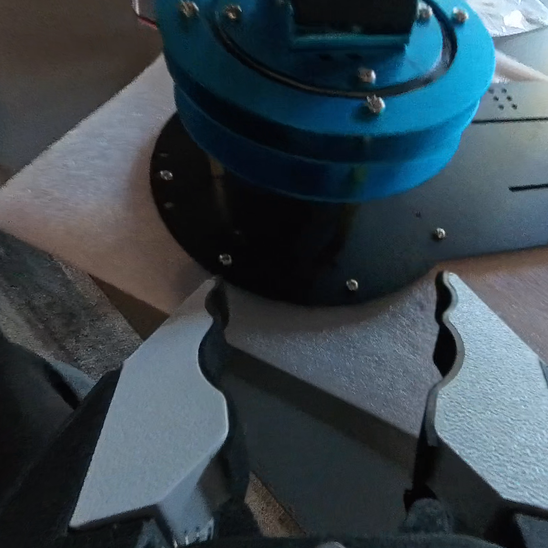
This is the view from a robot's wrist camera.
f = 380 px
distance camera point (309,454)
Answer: 13.6cm
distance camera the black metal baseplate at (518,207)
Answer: 18.7cm
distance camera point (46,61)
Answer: 25.2cm
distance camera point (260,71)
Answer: 11.4cm
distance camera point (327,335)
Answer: 15.7cm
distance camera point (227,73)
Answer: 11.3cm
